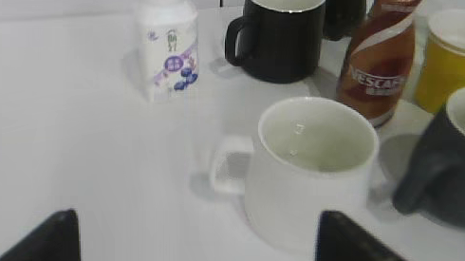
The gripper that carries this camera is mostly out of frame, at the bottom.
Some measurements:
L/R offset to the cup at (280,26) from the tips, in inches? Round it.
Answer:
right: 4
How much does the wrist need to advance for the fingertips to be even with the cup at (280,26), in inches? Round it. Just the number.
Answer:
15
